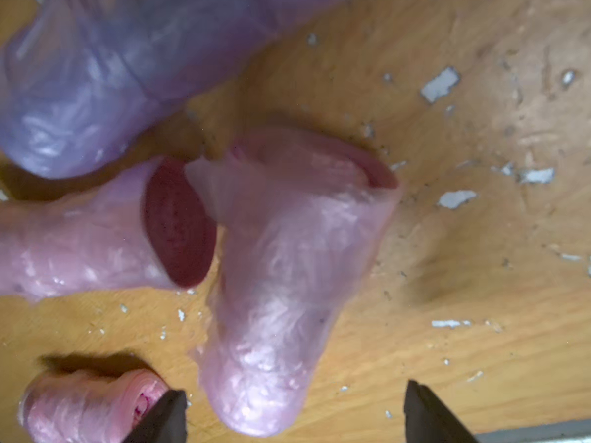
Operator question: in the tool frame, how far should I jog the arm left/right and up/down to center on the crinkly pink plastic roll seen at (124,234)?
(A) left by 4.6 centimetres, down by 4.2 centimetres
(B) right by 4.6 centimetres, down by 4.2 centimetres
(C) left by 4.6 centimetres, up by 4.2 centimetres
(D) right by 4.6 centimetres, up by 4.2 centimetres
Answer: C
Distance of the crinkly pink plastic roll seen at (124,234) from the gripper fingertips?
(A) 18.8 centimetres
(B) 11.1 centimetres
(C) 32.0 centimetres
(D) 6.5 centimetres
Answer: D
